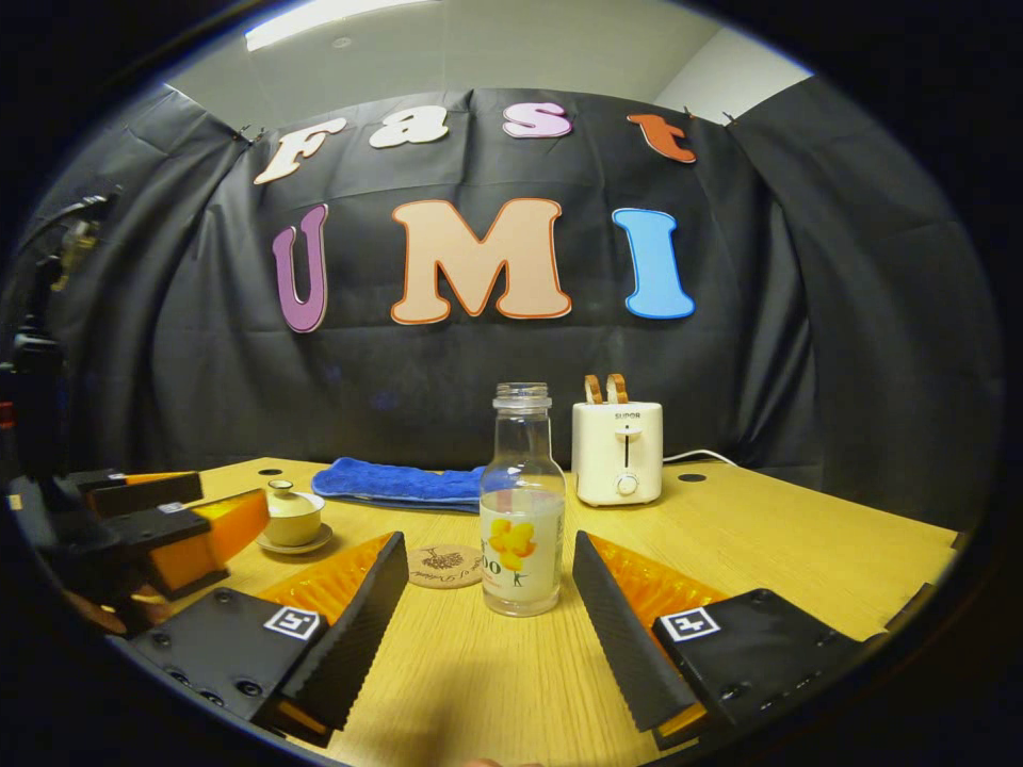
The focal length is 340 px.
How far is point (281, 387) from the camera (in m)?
0.70
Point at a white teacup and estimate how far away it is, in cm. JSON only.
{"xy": [294, 515], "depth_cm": 27.7}
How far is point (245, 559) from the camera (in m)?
0.24
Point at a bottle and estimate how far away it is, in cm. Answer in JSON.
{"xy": [521, 486], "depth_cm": 20.6}
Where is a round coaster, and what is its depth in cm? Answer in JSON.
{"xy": [445, 566], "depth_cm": 29.8}
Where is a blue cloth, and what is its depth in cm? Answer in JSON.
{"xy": [355, 480], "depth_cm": 48.3}
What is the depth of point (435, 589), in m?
0.26
